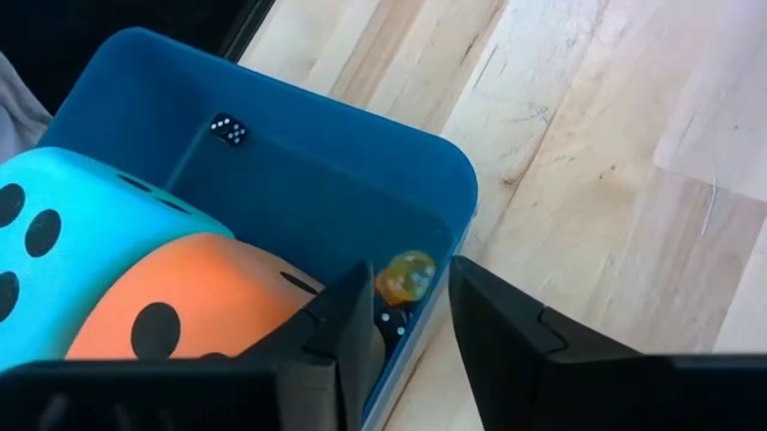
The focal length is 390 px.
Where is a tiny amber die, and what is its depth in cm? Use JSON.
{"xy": [405, 278], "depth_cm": 16.8}
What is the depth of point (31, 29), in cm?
31.1
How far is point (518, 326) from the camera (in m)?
0.067
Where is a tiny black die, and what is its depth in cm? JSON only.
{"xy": [228, 129], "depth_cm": 21.6}
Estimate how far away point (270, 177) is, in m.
0.214
